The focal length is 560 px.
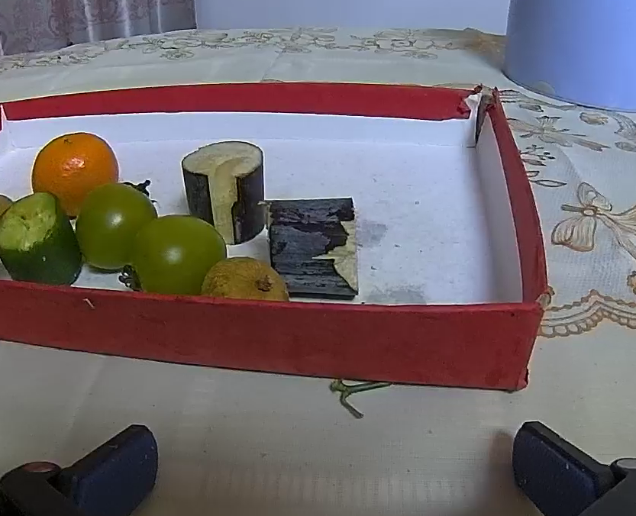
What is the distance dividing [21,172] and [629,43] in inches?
17.64

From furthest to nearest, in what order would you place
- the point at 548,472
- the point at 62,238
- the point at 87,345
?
1. the point at 62,238
2. the point at 87,345
3. the point at 548,472

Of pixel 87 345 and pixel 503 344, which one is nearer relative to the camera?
pixel 503 344

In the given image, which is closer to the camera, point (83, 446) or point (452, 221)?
point (83, 446)

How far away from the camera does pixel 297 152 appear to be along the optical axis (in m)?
0.313

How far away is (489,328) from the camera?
0.508 feet

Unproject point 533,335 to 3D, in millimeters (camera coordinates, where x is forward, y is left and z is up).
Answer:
(155, -62, -22)

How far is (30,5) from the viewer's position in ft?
3.113

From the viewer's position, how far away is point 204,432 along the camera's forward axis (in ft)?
0.529

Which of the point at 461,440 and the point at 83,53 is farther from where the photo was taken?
the point at 83,53

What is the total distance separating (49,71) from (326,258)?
49.4 cm

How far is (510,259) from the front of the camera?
205 mm

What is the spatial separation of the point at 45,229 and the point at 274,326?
0.103m

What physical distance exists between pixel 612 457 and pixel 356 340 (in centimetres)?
8.5

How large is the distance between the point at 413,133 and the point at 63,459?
247mm

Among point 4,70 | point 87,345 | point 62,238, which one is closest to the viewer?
point 87,345

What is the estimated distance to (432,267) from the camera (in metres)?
0.226

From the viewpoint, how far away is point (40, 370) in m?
0.181

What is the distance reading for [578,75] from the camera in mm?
408

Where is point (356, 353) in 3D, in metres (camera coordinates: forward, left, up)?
(0.166, -0.011, -0.028)

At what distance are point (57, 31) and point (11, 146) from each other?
2.847 ft

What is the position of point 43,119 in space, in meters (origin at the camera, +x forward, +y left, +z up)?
(0.344, 0.183, 0.095)

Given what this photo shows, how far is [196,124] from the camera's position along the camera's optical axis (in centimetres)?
33.2
